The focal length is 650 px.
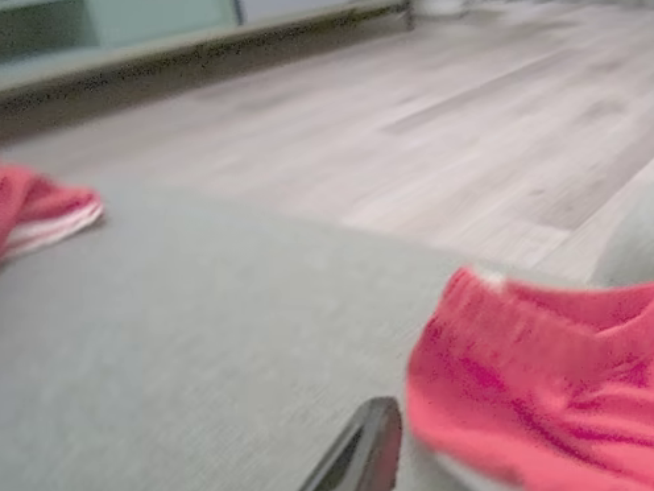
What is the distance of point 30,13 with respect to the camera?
2.145 metres

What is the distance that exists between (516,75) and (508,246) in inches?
48.82

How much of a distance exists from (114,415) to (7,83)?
6.346 ft

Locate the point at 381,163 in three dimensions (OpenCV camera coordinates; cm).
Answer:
(13.0, -19.1, 160.0)

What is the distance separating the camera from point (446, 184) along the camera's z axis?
1.437m

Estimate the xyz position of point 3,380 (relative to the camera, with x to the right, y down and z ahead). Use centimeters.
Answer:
(-12.7, 5.6, 30.1)

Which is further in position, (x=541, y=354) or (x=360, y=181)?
(x=360, y=181)

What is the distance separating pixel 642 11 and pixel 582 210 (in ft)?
7.881

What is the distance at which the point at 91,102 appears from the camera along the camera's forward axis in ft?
7.776

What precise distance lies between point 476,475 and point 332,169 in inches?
56.54

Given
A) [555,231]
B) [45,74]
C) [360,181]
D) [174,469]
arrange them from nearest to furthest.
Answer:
[174,469]
[555,231]
[360,181]
[45,74]

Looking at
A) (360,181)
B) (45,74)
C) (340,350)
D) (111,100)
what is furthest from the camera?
(111,100)

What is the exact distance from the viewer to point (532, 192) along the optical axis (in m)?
1.353

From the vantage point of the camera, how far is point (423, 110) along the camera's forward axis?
6.359 ft

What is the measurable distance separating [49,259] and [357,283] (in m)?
0.180

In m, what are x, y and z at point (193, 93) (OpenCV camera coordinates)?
(-0.388, -0.458, 2.332)

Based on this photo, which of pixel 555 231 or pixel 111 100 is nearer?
pixel 555 231

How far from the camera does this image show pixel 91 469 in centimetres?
23.8

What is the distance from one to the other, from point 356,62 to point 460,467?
245.6 cm

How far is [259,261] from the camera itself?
37.8 cm

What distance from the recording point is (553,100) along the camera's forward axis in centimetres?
191.8

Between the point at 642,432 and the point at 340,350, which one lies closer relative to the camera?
the point at 642,432

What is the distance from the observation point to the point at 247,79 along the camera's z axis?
2.438 meters
